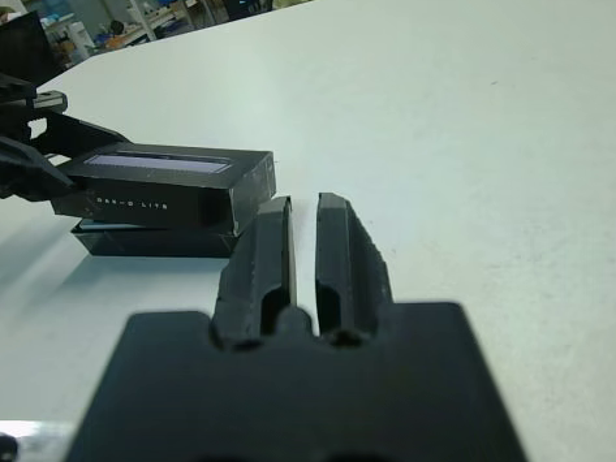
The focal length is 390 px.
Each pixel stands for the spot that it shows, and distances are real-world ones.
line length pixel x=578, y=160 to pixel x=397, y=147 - 9.0 centimeters.
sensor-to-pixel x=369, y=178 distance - 21.6 centimeters.
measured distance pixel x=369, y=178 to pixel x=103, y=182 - 14.1 centimeters.
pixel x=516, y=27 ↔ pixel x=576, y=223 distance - 23.7 centimeters.
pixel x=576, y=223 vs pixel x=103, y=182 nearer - Pixel x=576, y=223.
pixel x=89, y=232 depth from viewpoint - 22.0 centimeters.
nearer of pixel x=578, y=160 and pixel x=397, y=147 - Pixel x=578, y=160.
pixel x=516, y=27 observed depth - 31.3 centimeters.
